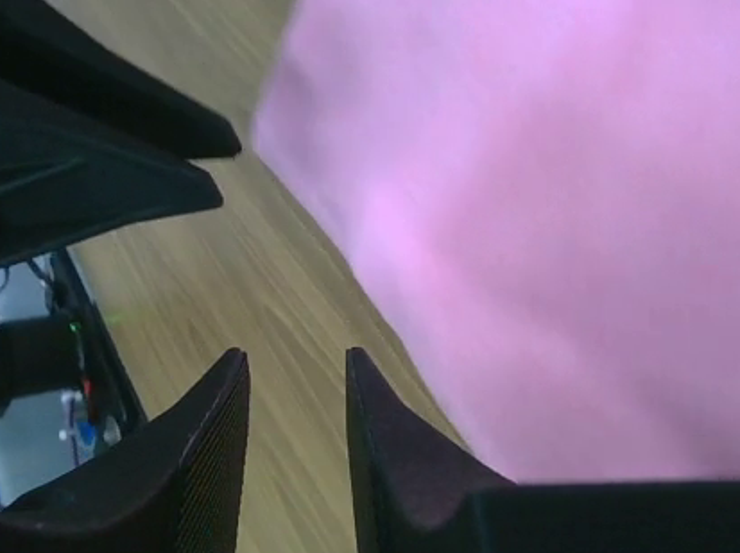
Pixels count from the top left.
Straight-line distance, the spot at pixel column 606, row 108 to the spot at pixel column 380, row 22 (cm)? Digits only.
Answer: 8.5
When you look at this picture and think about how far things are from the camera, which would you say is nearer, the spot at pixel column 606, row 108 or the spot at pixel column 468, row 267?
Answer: spot at pixel column 606, row 108
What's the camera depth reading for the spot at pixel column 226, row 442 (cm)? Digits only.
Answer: 11.0
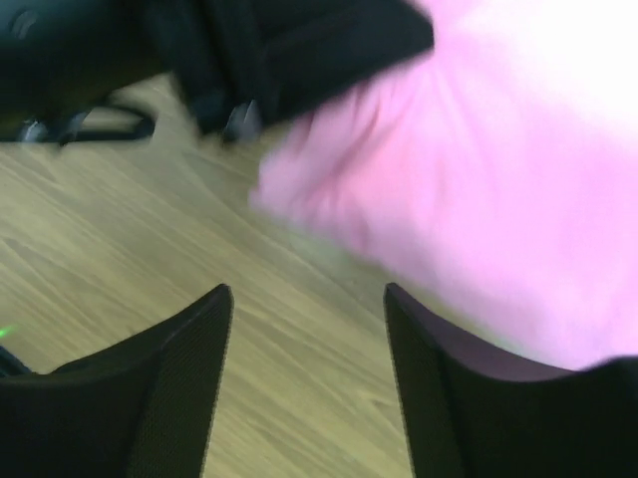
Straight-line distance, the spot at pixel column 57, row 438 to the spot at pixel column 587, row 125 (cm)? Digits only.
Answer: 17.7
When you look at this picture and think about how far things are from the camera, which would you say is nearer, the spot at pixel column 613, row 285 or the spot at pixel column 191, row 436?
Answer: spot at pixel column 191, row 436
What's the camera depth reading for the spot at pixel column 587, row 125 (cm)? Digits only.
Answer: 14.3
